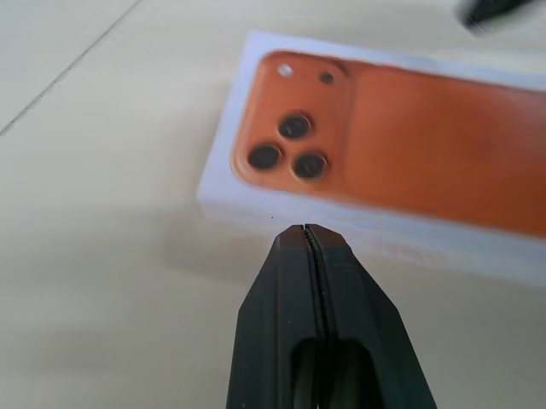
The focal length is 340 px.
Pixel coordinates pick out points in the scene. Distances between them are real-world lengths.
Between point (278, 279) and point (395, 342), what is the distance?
0.079ft

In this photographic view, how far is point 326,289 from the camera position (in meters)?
0.066

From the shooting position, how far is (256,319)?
0.062 m

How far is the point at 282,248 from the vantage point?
0.253 feet

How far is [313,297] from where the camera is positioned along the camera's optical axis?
0.064m

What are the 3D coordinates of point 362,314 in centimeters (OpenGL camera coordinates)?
(1.6, -2.0, -6.1)

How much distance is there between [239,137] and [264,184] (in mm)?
23

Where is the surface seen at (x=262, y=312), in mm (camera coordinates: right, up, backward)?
(-2, -20, -63)

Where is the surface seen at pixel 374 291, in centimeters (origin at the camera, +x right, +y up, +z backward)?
(2.0, -1.7, -6.7)

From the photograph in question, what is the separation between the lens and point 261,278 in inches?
2.84

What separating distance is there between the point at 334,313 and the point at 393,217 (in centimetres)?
7.1

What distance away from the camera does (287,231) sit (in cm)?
8.8

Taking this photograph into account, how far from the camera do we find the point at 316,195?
0.125m

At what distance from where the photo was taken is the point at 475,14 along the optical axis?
0.403 ft

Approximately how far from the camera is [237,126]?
140 millimetres
